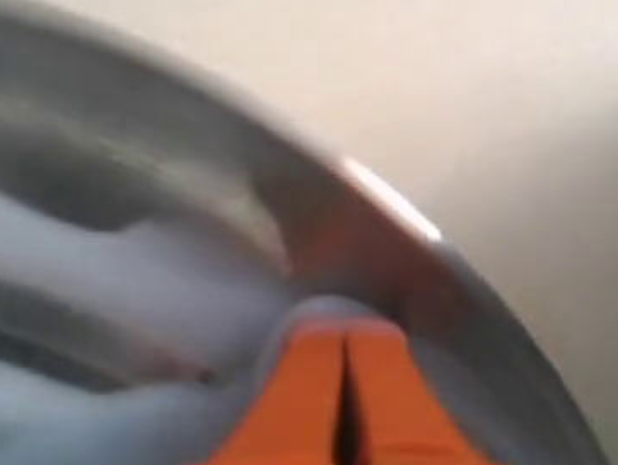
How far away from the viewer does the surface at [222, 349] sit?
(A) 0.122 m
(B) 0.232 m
(A) 0.122 m
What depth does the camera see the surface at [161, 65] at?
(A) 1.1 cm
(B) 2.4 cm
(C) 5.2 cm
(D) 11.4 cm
(D) 11.4 cm
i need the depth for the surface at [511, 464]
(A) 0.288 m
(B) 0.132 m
(B) 0.132 m
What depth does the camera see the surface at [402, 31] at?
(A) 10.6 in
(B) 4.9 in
(B) 4.9 in
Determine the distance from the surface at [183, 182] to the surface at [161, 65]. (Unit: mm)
16 mm
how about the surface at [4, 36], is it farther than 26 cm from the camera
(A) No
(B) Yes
(A) No
